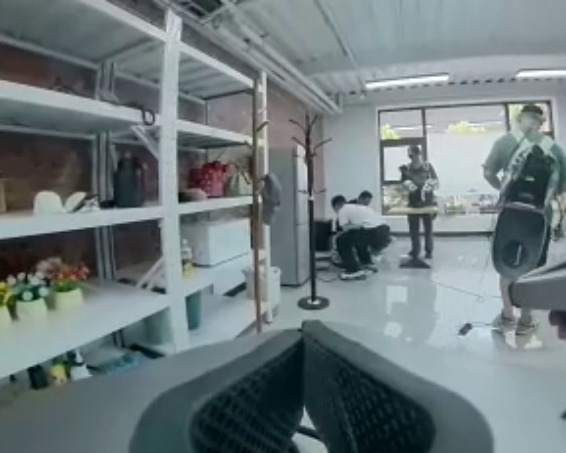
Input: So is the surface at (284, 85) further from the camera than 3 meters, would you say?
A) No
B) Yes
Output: B)
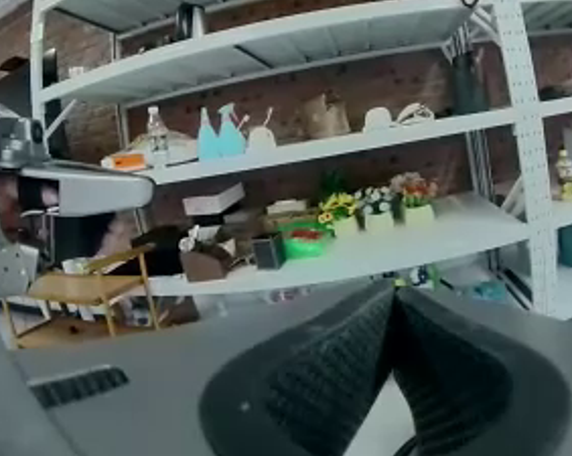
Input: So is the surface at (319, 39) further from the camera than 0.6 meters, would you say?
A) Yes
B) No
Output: A)
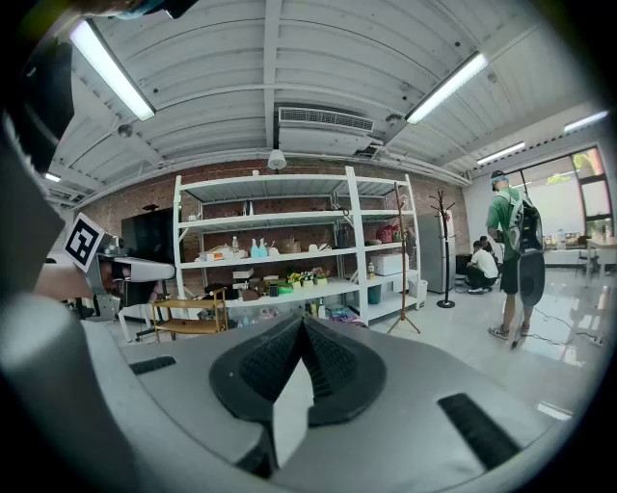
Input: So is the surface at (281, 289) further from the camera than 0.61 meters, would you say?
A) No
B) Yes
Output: B)
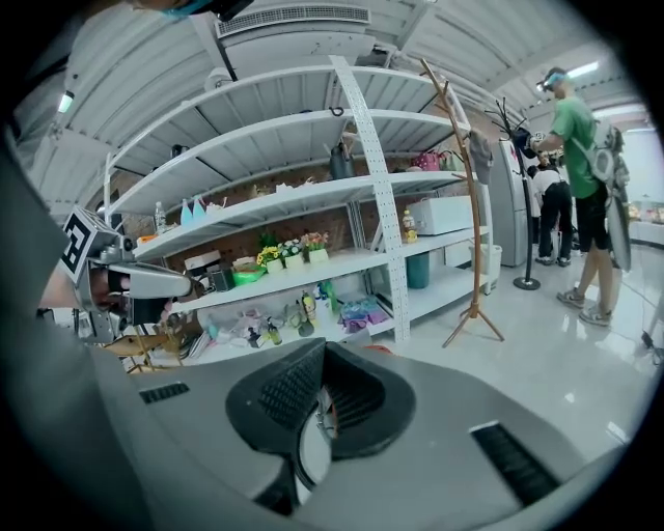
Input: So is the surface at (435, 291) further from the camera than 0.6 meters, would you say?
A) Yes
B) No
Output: A)
